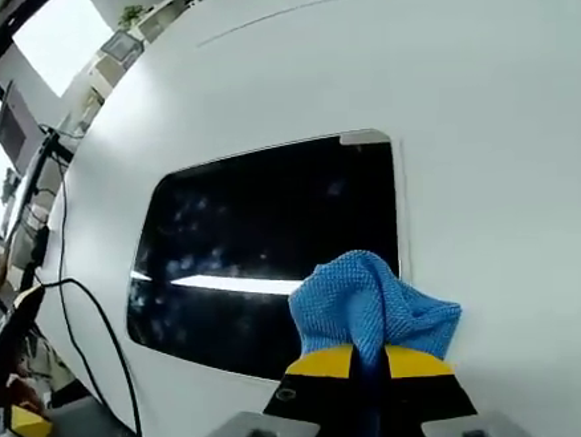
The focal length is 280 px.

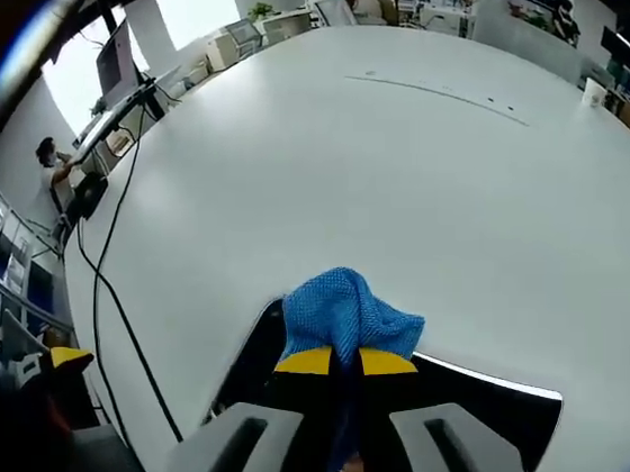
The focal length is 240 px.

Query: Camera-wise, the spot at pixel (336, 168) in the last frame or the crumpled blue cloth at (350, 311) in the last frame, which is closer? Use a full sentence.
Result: Of the crumpled blue cloth at (350, 311) in the last frame and the spot at pixel (336, 168) in the last frame, the one nearer the lens is the crumpled blue cloth at (350, 311) in the last frame.
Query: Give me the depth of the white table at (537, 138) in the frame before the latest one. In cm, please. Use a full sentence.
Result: The range from the camera to the white table at (537, 138) in the frame before the latest one is 12.7 centimetres.
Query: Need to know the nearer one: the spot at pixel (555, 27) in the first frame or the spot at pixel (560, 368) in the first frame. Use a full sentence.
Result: Checking the spot at pixel (555, 27) in the first frame against the spot at pixel (560, 368) in the first frame, the one with less depth is the spot at pixel (560, 368) in the first frame.
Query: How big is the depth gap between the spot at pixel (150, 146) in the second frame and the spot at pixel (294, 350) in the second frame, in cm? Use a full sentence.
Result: Relative to the spot at pixel (294, 350) in the second frame, the spot at pixel (150, 146) in the second frame is further back by 27.1 centimetres.
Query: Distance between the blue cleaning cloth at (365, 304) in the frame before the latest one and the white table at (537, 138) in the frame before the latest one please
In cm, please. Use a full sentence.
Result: The straight-line distance between the blue cleaning cloth at (365, 304) in the frame before the latest one and the white table at (537, 138) in the frame before the latest one is 16.3 centimetres.
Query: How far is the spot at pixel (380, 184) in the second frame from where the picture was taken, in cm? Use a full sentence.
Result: From where the picture was taken, the spot at pixel (380, 184) in the second frame is about 18.9 centimetres away.
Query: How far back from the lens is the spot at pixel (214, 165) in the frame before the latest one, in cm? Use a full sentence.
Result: The spot at pixel (214, 165) in the frame before the latest one sits 23.1 centimetres from the camera.
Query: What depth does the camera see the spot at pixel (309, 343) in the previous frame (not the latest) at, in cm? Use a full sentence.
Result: The distance between the lens and the spot at pixel (309, 343) in the previous frame (not the latest) is 11.3 centimetres.
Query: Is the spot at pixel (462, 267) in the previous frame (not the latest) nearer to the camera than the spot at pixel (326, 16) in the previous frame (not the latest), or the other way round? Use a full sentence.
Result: Between the spot at pixel (326, 16) in the previous frame (not the latest) and the spot at pixel (462, 267) in the previous frame (not the latest), the one closer to the camera is the spot at pixel (462, 267) in the previous frame (not the latest).
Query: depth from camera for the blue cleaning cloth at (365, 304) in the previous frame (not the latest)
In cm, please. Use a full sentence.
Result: The blue cleaning cloth at (365, 304) in the previous frame (not the latest) lies at roughly 10.5 centimetres from the camera.
